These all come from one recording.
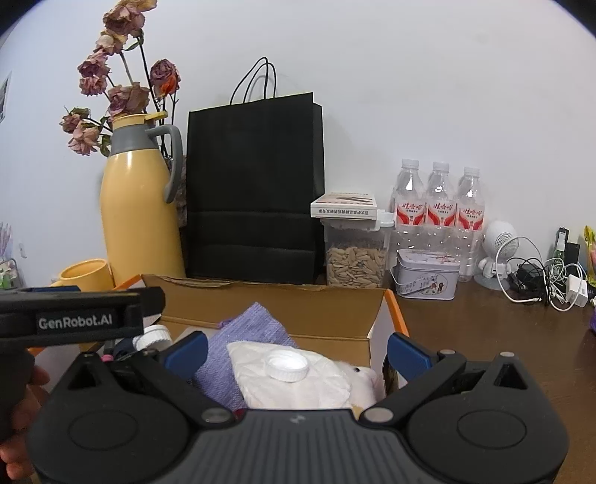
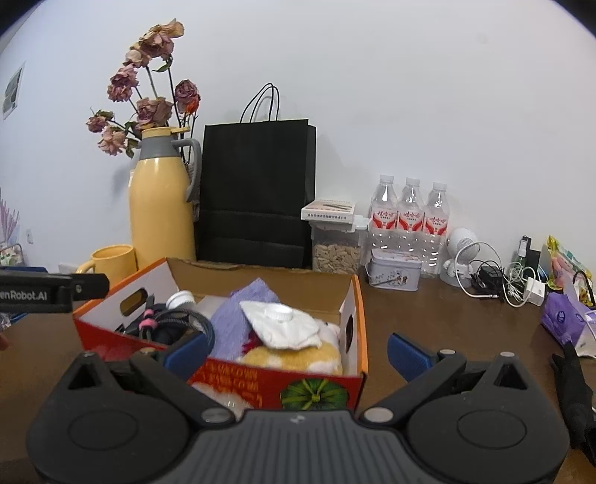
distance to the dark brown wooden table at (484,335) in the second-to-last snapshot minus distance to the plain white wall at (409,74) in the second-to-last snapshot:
-10.1 centimeters
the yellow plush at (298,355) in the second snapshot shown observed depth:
24.7 centimeters
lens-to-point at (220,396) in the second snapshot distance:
23.4 centimeters
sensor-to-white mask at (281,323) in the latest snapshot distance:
26.8 centimeters
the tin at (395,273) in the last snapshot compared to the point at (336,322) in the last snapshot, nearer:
The point at (336,322) in the last snapshot
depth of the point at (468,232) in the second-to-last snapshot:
44.8 centimeters
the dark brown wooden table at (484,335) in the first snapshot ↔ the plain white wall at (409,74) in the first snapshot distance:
48.8 centimeters
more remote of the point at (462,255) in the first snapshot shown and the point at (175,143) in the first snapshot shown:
The point at (462,255) in the first snapshot shown
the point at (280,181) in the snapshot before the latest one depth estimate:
44.0 centimeters
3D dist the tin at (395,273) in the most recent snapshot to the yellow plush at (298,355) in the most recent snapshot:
35.3 centimeters
